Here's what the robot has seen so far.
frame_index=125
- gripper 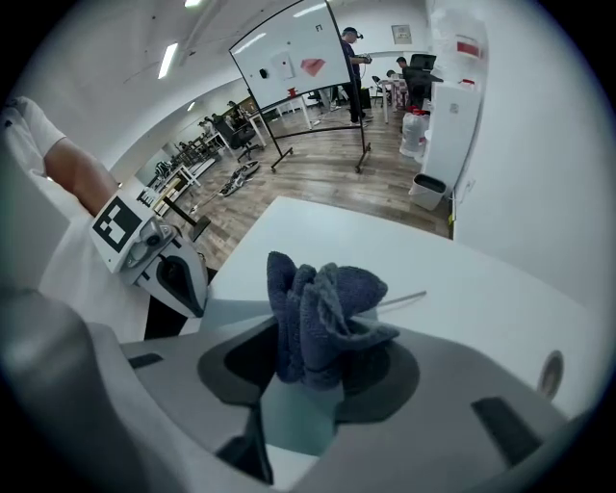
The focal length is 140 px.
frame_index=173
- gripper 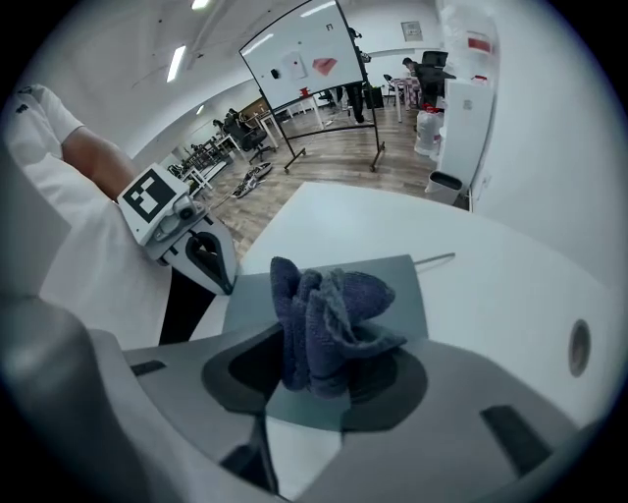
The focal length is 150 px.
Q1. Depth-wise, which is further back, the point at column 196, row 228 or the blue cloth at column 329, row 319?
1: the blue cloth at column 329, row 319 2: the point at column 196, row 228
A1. 2: the point at column 196, row 228

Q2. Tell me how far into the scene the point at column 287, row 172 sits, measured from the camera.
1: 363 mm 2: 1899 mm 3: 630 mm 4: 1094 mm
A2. 2: 1899 mm

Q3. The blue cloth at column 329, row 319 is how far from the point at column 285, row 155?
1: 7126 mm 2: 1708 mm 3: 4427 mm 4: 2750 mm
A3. 4: 2750 mm

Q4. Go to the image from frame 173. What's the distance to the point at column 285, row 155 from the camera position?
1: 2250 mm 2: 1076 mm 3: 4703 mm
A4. 1: 2250 mm

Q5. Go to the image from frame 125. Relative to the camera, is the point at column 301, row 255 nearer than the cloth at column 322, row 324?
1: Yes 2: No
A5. 2: No

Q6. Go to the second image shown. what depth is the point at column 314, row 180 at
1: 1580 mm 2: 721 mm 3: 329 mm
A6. 1: 1580 mm

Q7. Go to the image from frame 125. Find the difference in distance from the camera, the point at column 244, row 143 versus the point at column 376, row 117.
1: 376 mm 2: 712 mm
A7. 1: 376 mm

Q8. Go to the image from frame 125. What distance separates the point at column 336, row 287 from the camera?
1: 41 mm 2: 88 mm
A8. 2: 88 mm

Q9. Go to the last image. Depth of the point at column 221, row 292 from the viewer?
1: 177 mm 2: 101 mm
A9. 1: 177 mm

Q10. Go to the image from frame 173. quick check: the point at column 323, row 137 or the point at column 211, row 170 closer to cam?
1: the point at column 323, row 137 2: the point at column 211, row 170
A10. 1: the point at column 323, row 137

